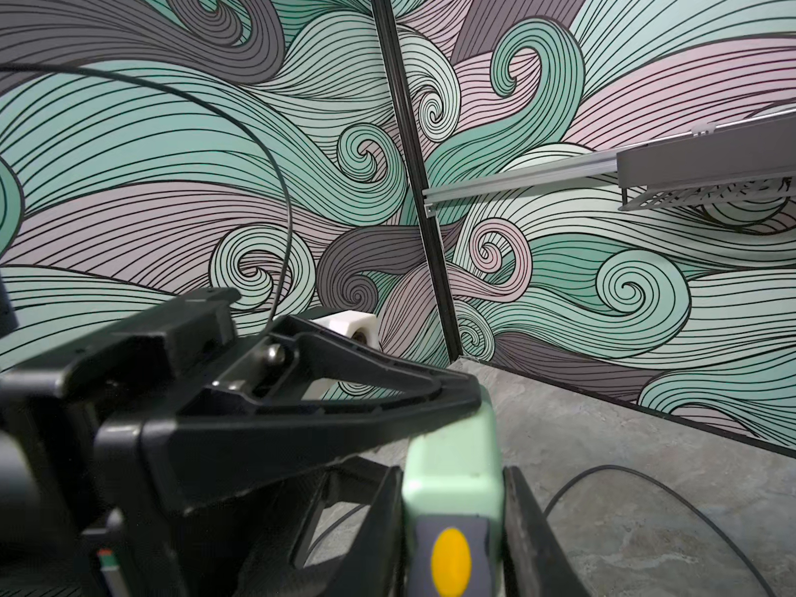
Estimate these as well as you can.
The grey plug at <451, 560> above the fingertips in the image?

No.

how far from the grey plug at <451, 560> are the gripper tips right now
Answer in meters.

The gap between the jaw tips and the grey plug at <451, 560> is about 0.027 m.

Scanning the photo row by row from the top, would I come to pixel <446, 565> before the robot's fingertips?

No.

